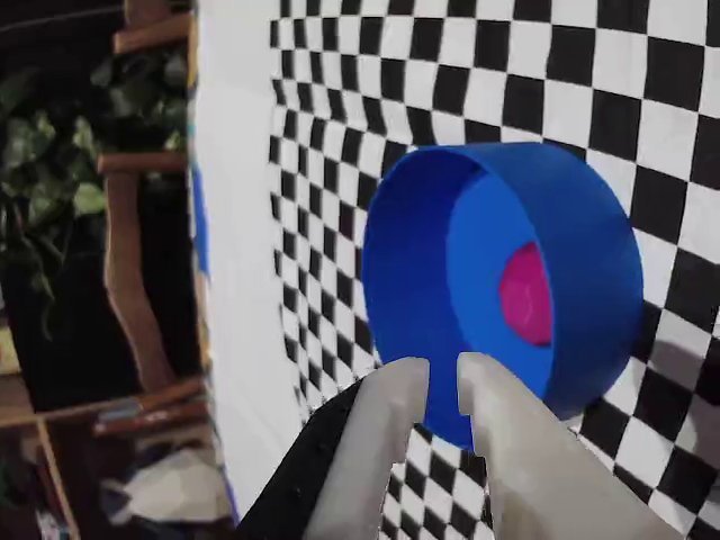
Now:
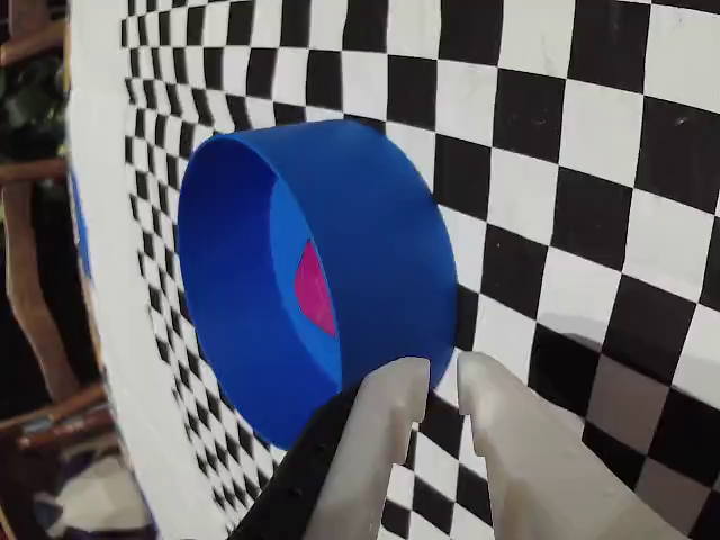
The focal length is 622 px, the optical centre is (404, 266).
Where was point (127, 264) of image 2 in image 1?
[259, 262]
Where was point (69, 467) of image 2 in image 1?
[142, 457]
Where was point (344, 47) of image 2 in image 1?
[548, 77]
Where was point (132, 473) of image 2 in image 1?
[219, 465]
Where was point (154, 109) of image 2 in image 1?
[310, 113]
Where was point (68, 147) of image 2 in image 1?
[190, 142]
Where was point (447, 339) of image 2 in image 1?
[630, 348]
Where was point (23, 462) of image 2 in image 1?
[92, 449]
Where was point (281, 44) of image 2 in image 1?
[475, 65]
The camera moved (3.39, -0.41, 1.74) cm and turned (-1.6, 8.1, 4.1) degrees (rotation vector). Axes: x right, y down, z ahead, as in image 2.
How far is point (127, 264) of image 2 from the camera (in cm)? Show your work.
In image 1: (259, 262)
Lens distortion: too large to triangulate
Depth by eye ≈ 42.9 cm
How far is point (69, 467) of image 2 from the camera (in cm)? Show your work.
In image 1: (142, 457)
Lens distortion: too large to triangulate
Depth by eye ≈ 128.9 cm
